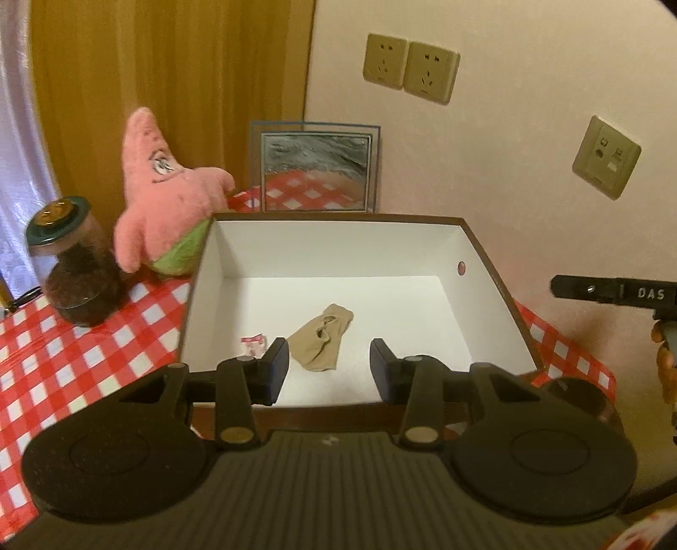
1. Quick one: the spot at pixel (196, 317) or the spot at pixel (390, 232), which is farther out from the camera?
spot at pixel (390, 232)
2. Find the real distance, not the image one, between the spot at pixel (535, 286) and the spot at pixel (212, 91). I need it in meters.
0.626
3. Quick one: depth of the spot at pixel (164, 47)? I need it in meters.
0.330
4. The spot at pixel (550, 169) and the spot at pixel (535, 286): which one is nearer to the camera?
spot at pixel (550, 169)
